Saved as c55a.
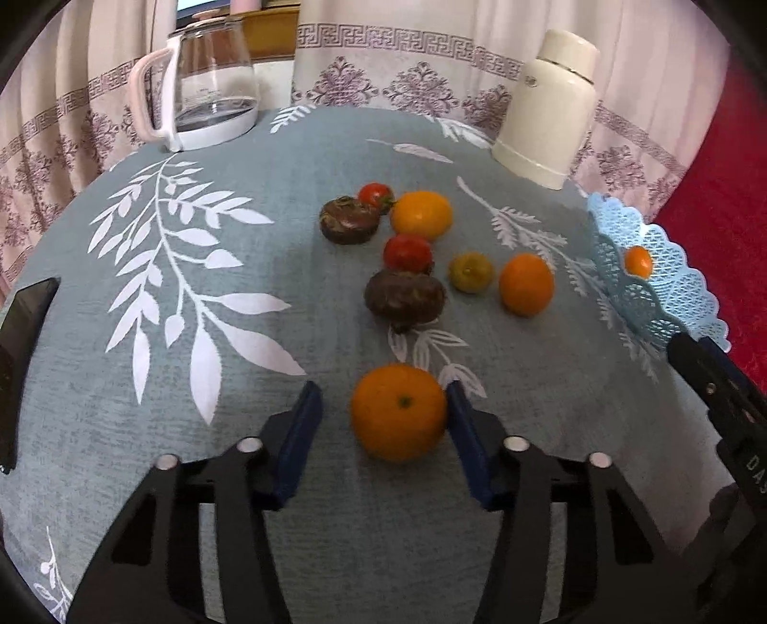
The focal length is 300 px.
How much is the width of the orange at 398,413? ~36 millimeters
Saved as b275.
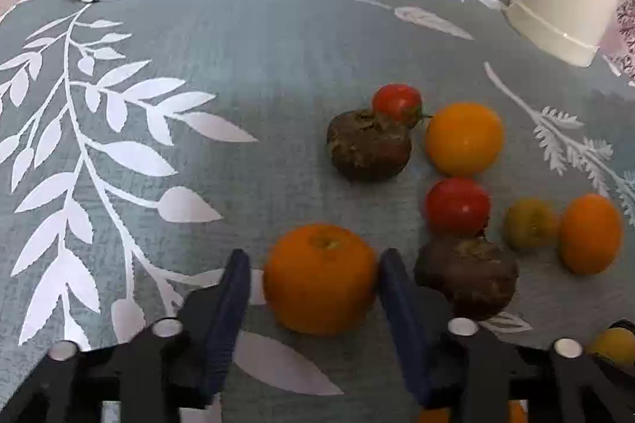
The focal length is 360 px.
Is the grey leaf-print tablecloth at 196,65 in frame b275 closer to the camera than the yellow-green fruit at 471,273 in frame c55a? no
